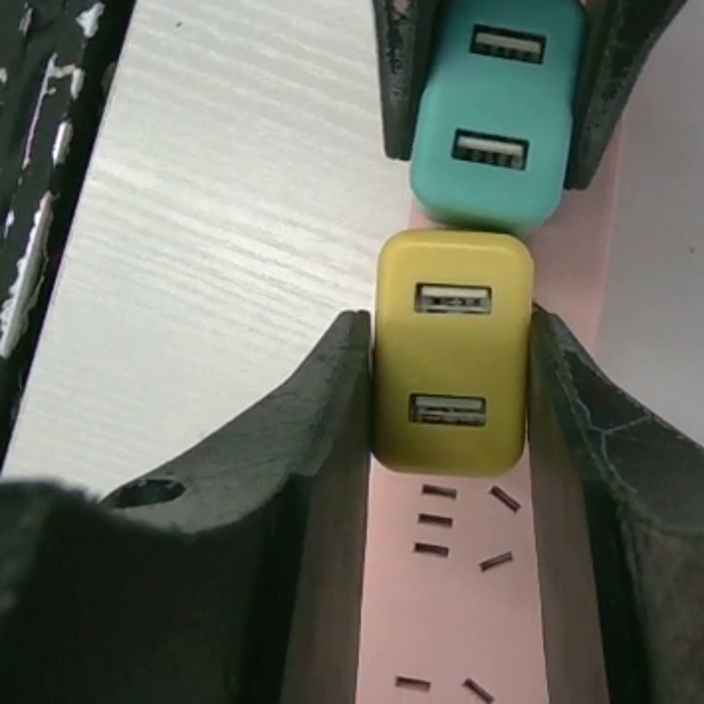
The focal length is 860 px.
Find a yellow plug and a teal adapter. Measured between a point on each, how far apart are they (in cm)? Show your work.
Yellow plug: pixel (455, 276), depth ≈ 13.9 cm
Teal adapter: pixel (496, 110), depth ≈ 14.2 cm
Gap in the image plane ≈ 2.8 cm
Depth gap = 14.2 - 13.9 = 0.3 cm
Total distance = √(gap in the image plane² + depth gap²) = √(2.8² + 0.3²) = 2.8 cm
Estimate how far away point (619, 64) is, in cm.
13.2
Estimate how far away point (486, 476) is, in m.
0.139
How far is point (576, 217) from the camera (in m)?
0.196
